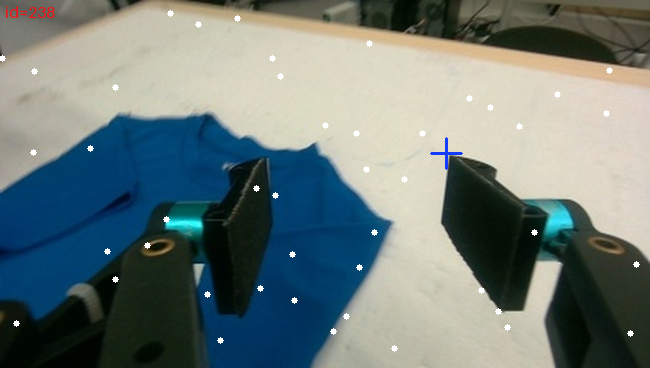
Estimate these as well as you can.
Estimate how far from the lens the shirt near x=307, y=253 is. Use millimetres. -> 208mm.
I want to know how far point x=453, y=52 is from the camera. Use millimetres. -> 383mm.
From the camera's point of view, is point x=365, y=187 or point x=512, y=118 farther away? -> Point x=512, y=118.
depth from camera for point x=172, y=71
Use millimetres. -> 420mm.
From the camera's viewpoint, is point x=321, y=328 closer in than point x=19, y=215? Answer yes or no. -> Yes.
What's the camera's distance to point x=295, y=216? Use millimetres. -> 230mm.
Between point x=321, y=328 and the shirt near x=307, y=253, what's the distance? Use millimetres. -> 47mm.
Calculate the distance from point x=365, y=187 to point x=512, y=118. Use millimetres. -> 152mm.
